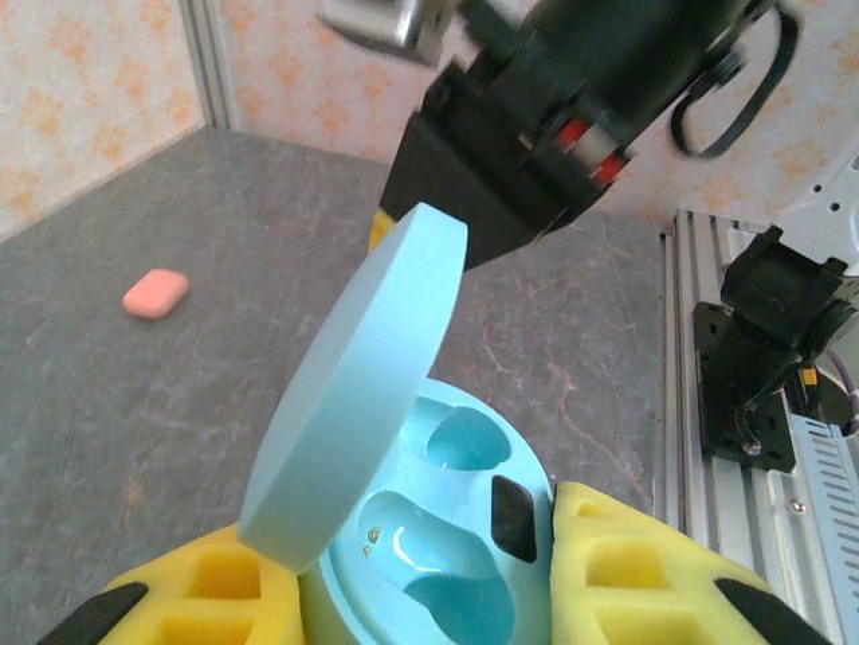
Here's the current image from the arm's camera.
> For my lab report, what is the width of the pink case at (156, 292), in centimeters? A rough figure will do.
6 centimeters
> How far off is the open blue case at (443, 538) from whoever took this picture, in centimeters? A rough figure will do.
8 centimeters
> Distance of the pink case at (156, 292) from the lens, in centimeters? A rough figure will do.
51 centimeters
